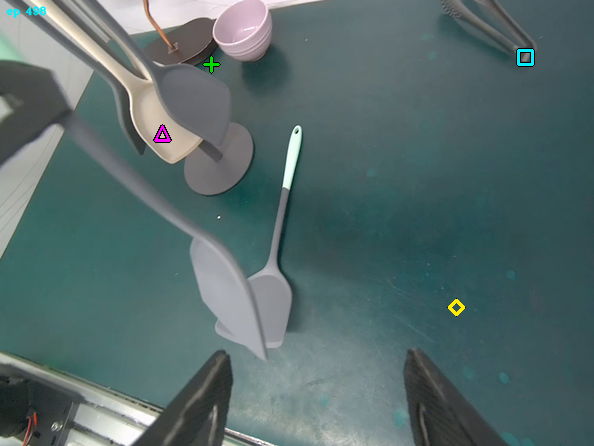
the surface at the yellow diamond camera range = 12.2 inches
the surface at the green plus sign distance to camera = 23.5 inches
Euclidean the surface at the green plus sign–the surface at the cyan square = 23.0 inches
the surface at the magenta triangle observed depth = 14.4 inches
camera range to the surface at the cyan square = 14.5 inches
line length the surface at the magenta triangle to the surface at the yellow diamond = 16.7 inches
